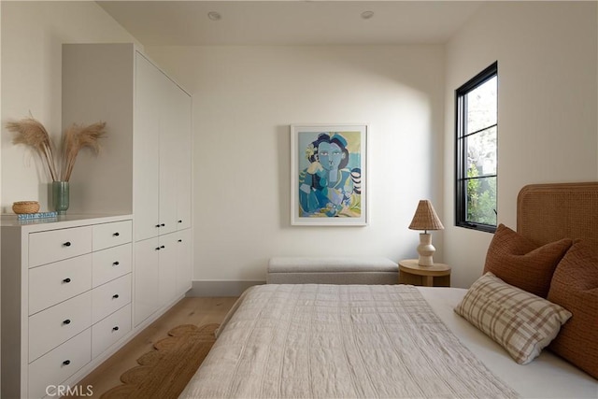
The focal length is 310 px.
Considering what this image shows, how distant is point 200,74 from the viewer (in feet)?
11.6

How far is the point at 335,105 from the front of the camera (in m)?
3.53

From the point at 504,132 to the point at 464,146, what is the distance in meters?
0.79

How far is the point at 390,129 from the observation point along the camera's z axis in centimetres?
353

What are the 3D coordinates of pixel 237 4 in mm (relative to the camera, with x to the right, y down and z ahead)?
(-549, -1750, 2771)

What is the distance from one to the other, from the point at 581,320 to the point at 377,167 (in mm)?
2569

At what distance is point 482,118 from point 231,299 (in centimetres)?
317

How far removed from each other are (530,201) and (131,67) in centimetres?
301

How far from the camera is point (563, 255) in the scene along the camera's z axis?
4.69 feet

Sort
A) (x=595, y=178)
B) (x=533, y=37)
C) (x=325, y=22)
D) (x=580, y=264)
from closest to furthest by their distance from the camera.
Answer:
1. (x=580, y=264)
2. (x=595, y=178)
3. (x=533, y=37)
4. (x=325, y=22)

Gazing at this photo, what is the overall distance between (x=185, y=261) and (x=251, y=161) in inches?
52.1

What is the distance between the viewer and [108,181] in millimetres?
2414

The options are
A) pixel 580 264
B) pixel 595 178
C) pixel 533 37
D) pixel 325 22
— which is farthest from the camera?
pixel 325 22

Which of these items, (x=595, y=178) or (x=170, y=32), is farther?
(x=170, y=32)

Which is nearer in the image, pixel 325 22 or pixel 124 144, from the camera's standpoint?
pixel 124 144

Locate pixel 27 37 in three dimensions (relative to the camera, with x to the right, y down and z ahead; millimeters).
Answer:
(-1867, -1112, 2127)

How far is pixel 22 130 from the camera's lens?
6.63ft

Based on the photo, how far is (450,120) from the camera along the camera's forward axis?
11.1 feet

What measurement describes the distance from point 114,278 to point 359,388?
195 cm

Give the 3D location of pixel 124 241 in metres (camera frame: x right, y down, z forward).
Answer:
(-1.31, 0.31, 2.32)

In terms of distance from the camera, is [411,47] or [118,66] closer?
[118,66]

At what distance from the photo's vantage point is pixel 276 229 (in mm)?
3562

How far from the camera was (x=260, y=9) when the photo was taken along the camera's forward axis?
2.85 meters
